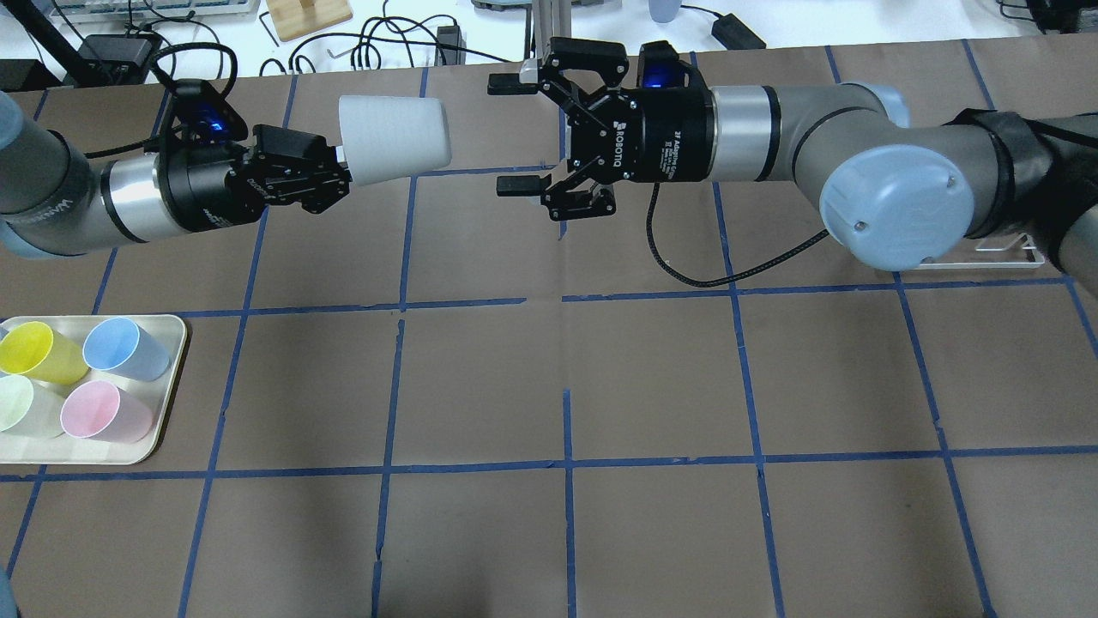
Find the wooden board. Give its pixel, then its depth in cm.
(292, 19), 126.2 cm
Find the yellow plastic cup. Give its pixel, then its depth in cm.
(31, 348), 84.1 cm
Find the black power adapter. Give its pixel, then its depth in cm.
(734, 34), 115.3 cm
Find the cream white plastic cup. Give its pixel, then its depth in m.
(32, 407), 0.785 m
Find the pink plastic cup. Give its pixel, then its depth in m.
(94, 408), 0.813 m
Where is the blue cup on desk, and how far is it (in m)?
(662, 11), 1.187 m
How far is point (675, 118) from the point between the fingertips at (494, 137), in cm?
14.6
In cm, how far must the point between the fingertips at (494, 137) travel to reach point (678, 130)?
14.8
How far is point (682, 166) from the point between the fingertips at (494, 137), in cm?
15.4
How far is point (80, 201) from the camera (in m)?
0.505
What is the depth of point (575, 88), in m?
0.467
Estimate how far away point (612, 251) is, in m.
0.909
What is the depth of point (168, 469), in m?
0.807
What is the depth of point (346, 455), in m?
0.802
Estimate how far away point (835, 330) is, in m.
0.840
